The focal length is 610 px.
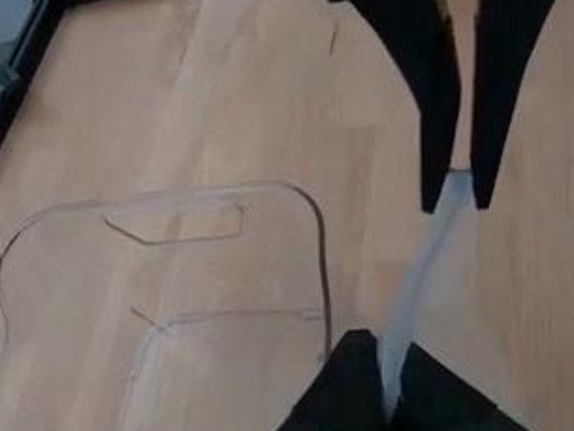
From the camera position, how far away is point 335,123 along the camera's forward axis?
0.41 metres

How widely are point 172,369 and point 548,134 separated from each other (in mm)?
254

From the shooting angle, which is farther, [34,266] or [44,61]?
[44,61]

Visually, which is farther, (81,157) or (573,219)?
(81,157)

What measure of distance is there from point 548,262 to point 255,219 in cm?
17.8

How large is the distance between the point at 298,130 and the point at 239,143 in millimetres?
44

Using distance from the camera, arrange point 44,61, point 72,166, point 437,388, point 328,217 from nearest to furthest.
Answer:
point 437,388, point 328,217, point 72,166, point 44,61

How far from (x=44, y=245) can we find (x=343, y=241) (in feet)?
0.77

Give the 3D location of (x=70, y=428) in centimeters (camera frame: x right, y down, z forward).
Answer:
(-12.8, 12.6, 36.0)

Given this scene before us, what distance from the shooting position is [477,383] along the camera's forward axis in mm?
282

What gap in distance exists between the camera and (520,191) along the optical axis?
32.8 centimetres

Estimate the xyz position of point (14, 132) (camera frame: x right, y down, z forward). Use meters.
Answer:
(-0.238, -0.072, 0.552)

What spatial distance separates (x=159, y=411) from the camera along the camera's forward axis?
34.2 cm

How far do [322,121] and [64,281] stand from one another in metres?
0.21

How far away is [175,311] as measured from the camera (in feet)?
1.23

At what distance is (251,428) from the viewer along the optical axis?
31.5 centimetres

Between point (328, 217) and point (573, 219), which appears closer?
point (573, 219)

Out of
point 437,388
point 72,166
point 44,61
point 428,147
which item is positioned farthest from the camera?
point 44,61

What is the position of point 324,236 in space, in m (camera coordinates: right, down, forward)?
(0.023, 0.013, 0.363)

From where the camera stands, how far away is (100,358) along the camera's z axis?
14.95 inches

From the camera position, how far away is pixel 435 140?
166 mm

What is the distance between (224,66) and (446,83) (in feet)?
1.14

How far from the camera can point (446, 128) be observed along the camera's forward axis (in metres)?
0.16
